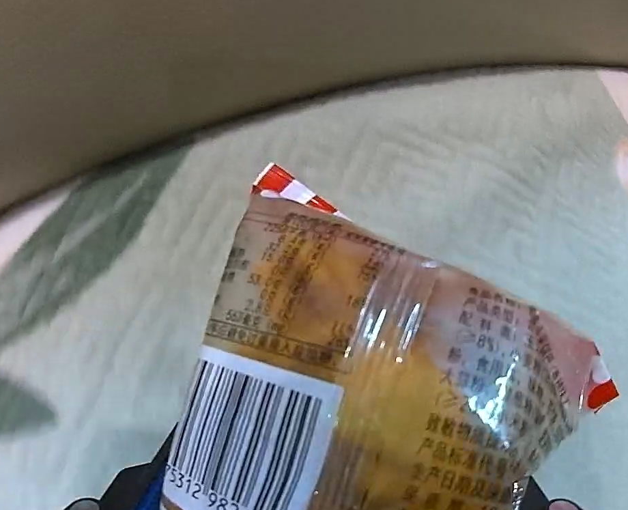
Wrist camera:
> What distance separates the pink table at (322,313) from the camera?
I can't spot any pink table.
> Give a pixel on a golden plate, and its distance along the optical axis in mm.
This photo doesn't show any golden plate.
> Give a pixel on a floral sofa cover, and its distance along the optical axis in mm.
(1,429), 107 millimetres
